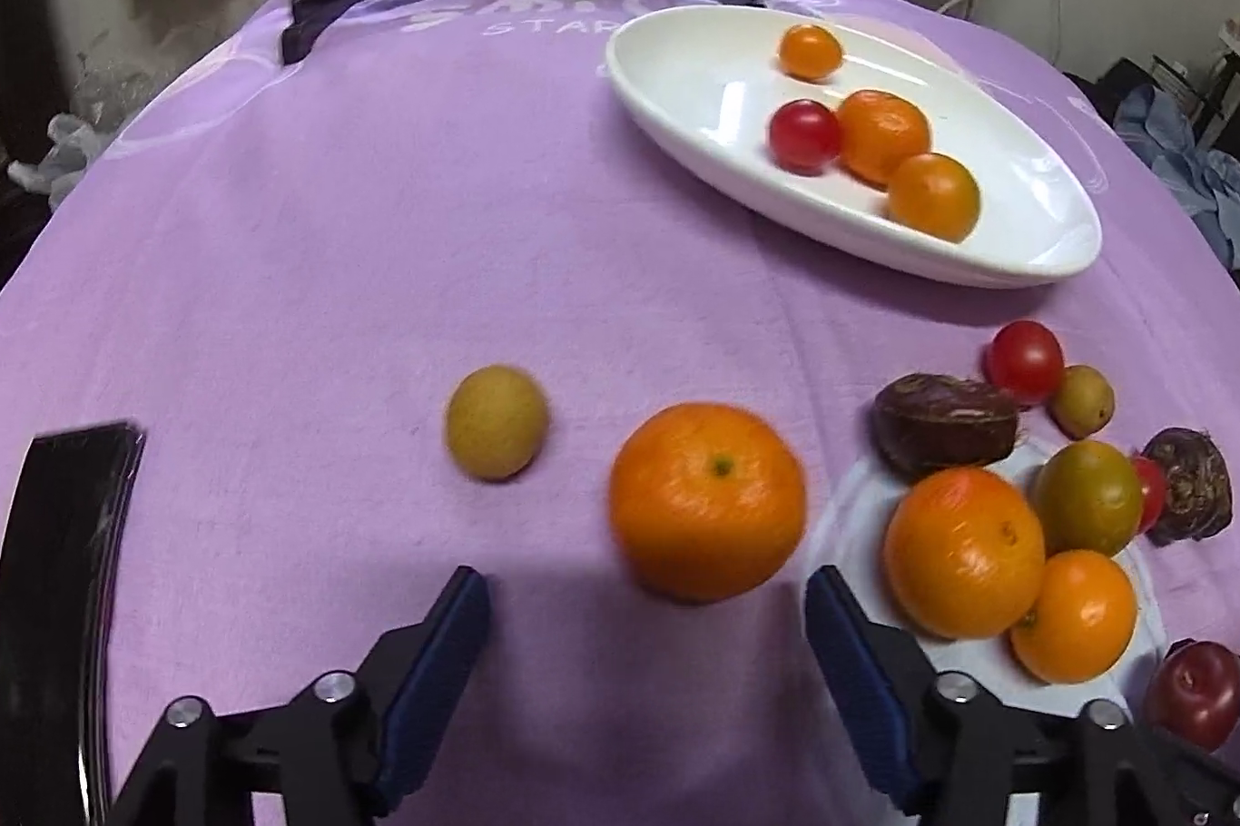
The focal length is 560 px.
If both were identical tools, which would look larger to this wrist camera, the cherry tomato @ column 804, row 134 or the loose orange mandarin @ column 708, row 498?
Answer: The loose orange mandarin
A graduated filter darkens the photo progressively toward its top edge. Which of the cherry tomato @ column 804, row 134 or the loose orange mandarin @ column 708, row 498 gets darkened more?
Answer: The cherry tomato
